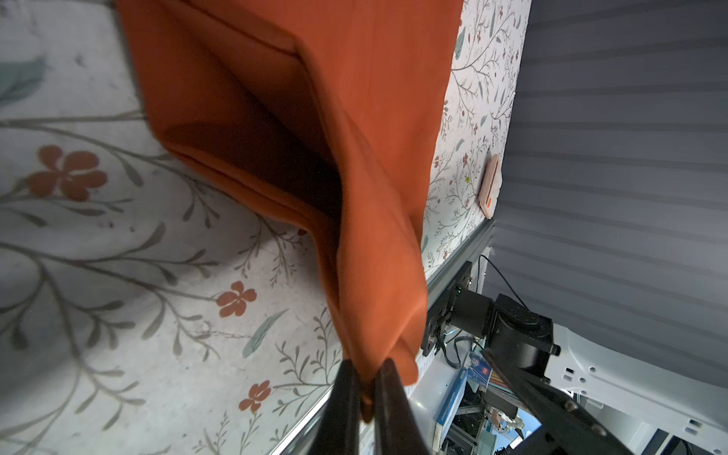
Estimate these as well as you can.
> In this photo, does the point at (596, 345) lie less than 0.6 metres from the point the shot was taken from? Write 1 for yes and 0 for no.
1
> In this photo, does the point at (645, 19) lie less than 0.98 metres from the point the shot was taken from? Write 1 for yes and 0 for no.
1
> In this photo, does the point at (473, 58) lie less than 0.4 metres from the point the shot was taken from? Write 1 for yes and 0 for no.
1
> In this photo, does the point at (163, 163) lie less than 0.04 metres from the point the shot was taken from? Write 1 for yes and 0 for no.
0
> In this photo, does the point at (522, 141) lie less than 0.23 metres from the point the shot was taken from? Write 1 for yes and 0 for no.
0
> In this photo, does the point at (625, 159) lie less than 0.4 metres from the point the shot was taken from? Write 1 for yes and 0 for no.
0
